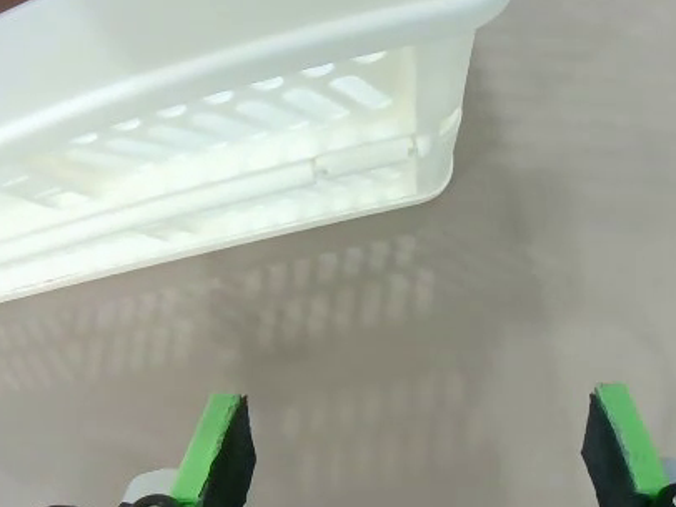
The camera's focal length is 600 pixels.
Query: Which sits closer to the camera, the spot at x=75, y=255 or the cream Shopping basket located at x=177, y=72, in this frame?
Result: the cream Shopping basket located at x=177, y=72
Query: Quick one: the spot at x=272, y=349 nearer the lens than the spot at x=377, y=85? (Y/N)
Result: N
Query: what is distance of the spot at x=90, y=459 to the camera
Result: 258 millimeters
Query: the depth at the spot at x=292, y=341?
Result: 252 millimeters
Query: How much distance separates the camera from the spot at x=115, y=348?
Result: 262 millimeters
